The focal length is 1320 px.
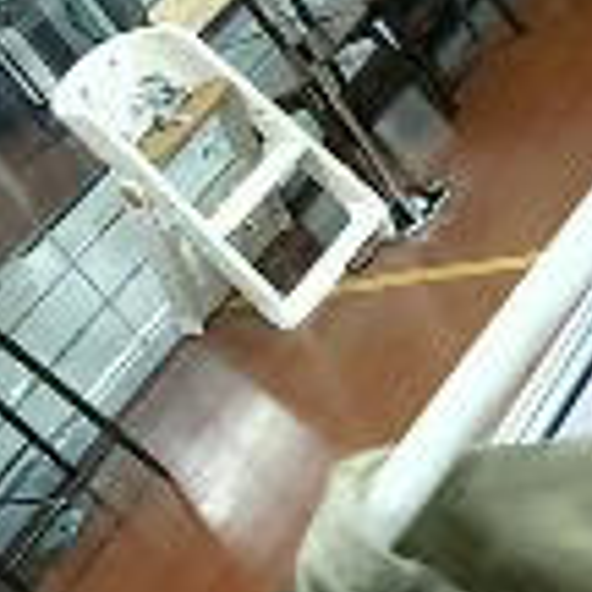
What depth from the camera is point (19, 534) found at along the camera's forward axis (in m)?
3.827

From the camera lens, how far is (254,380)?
12.270ft

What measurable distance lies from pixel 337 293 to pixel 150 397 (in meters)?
0.724

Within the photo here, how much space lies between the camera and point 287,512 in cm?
303.2

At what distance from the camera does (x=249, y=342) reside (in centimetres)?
400.4

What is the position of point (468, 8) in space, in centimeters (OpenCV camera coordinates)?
(64.3, -106.9, 498.3)

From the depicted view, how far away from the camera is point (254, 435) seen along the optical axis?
136.48 inches

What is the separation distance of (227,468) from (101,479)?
2.010 feet

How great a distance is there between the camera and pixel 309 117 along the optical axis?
426.3 centimetres

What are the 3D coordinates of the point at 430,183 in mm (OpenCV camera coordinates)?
(411, -342, 4053)

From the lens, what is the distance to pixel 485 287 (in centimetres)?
329.7

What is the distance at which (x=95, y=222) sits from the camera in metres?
4.444

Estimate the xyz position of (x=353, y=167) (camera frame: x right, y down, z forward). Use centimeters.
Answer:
(18.5, -41.2, 426.8)

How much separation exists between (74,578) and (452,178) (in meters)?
1.623

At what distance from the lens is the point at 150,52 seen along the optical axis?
3.817 metres

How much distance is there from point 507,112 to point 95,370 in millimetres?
1575

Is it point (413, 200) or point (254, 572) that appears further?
point (413, 200)

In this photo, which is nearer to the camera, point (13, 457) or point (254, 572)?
point (254, 572)

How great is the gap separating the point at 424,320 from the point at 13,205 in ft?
5.597

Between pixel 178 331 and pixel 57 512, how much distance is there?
874 mm
